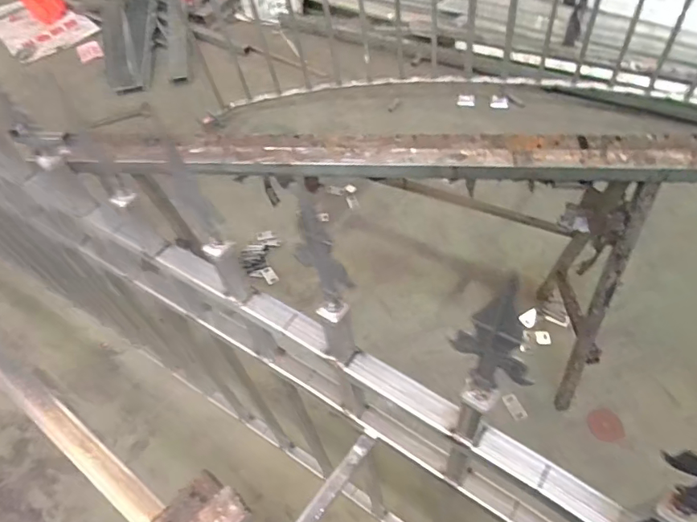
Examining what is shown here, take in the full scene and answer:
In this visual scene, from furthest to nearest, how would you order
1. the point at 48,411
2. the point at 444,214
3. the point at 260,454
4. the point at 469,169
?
the point at 444,214 > the point at 260,454 > the point at 469,169 > the point at 48,411

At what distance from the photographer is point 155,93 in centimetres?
236.5

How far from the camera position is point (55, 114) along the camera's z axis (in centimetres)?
227.3

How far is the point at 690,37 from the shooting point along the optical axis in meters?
1.76

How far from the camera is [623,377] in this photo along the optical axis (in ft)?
4.58

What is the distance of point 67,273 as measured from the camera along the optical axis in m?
1.59

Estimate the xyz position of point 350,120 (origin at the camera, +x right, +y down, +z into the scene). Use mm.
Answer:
(11, -645, 2274)

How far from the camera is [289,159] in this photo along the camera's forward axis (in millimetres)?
920

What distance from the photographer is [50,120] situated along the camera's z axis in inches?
89.17

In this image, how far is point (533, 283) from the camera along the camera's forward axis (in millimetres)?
1637

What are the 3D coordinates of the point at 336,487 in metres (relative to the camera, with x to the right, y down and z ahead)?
(-0.015, 0.283, 0.619)

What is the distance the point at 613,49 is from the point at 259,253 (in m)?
1.56

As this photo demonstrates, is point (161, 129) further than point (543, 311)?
Yes

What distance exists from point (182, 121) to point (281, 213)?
0.78 meters

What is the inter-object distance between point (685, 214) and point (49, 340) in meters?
2.03

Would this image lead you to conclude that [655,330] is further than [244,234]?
No

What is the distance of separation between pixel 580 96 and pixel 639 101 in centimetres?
21.4

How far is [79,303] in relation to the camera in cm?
161.0

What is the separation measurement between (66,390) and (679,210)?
6.384ft

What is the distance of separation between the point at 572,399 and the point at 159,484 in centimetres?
114.9

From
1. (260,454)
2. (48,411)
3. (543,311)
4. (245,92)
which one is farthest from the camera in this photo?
(245,92)

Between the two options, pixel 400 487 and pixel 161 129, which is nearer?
pixel 400 487

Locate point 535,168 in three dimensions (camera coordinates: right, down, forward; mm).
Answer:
(329, -164, 879)
